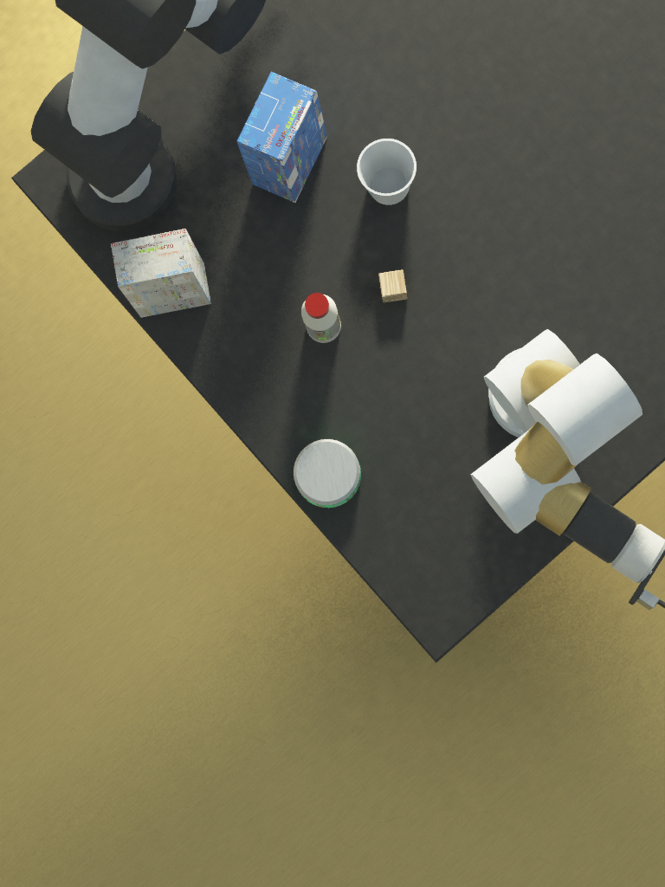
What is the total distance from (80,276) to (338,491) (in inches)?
46.23

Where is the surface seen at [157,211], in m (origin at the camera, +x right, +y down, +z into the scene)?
(-0.231, -0.305, 2.405)

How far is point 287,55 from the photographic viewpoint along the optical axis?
2455 mm

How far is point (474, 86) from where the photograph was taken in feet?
7.970

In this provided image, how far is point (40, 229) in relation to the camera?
3.350m

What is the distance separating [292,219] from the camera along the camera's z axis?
2.417 m

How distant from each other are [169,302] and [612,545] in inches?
25.85

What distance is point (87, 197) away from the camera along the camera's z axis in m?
2.405

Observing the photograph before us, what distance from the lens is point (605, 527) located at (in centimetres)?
214.0

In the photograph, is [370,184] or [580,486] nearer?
[580,486]

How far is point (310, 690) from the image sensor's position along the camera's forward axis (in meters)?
3.176

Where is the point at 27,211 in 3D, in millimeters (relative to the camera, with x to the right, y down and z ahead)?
(-561, -426, 3358)

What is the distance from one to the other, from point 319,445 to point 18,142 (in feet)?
4.330

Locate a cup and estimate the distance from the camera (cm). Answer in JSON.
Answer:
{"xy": [387, 170], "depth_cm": 241.4}

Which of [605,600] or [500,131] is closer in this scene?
[500,131]

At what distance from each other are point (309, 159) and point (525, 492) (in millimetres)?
560

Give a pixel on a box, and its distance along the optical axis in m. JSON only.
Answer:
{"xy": [282, 137], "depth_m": 2.253}

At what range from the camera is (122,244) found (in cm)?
225.6

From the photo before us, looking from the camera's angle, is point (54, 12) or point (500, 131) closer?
point (500, 131)
